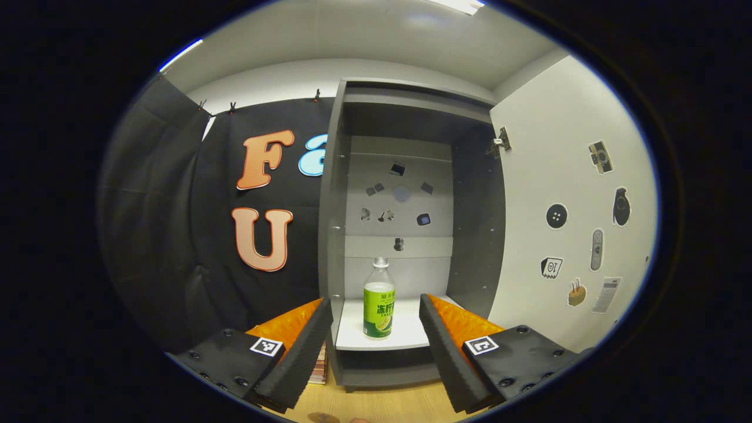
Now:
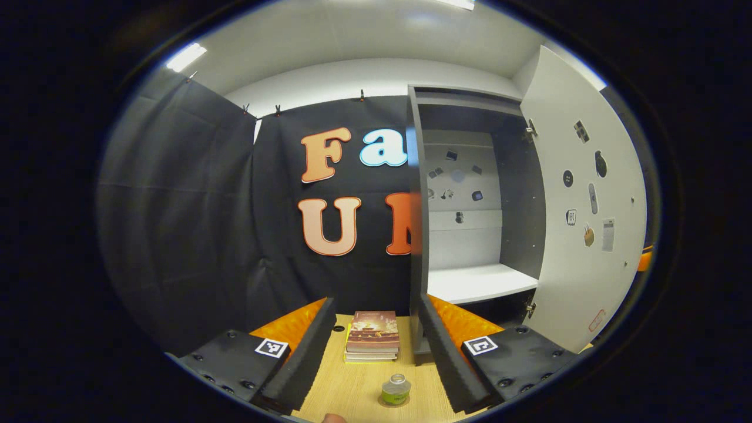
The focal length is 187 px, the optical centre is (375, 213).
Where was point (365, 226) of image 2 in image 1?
[296, 243]
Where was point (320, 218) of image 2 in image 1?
[252, 229]
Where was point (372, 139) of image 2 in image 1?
[315, 145]
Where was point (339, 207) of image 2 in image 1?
[270, 219]
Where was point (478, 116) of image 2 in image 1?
[433, 122]
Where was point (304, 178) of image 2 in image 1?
[239, 185]
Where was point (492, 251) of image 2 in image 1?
[437, 282]
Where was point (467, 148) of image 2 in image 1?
[418, 161]
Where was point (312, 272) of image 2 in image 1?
[247, 284]
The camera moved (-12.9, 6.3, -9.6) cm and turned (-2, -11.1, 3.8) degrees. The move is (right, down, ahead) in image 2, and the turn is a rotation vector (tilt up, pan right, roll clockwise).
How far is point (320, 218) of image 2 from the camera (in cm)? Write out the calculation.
Same point in image 1: (252, 229)
Lens distortion: too large to triangulate
Depth by eye ≈ 90.5 cm
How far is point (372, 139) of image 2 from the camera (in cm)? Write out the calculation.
Same point in image 1: (315, 145)
Lens distortion: too large to triangulate
Depth by eye ≈ 89.6 cm
